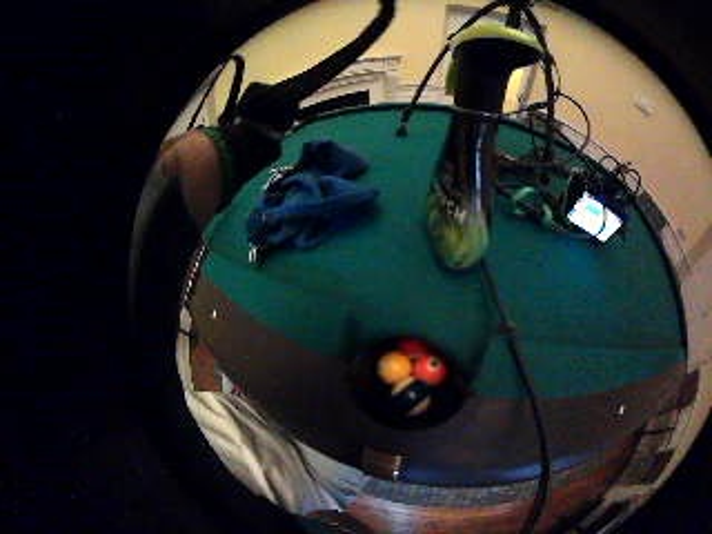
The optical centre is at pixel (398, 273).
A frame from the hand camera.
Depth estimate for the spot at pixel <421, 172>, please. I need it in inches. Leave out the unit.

12.6

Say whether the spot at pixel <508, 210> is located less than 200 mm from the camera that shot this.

no

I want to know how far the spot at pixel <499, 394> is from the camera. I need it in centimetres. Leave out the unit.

12.3

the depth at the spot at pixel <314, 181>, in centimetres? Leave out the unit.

22.5

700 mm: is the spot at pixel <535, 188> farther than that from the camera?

no

